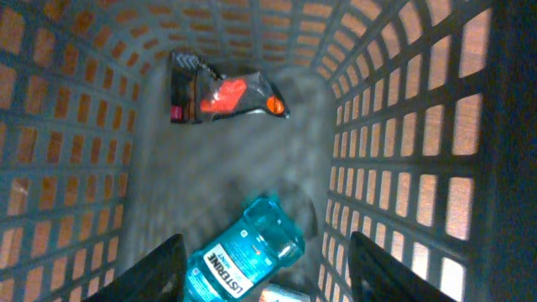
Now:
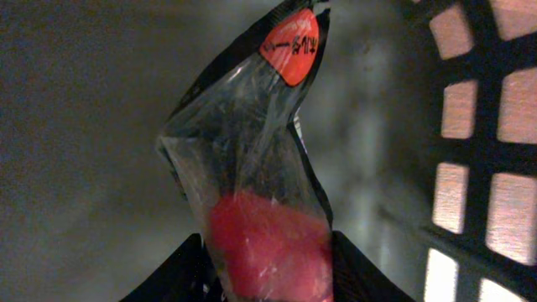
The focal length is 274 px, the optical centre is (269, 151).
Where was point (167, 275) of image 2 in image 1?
on the gripper
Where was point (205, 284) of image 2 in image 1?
on the gripper
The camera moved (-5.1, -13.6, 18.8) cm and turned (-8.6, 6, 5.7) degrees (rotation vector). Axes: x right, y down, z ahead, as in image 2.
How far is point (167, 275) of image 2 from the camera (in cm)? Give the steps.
In image 1: it moves with the camera, so can't triangulate
Estimated depth: about 6.5 cm
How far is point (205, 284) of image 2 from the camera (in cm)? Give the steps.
In image 1: it moves with the camera, so can't triangulate
Estimated depth: about 8.4 cm
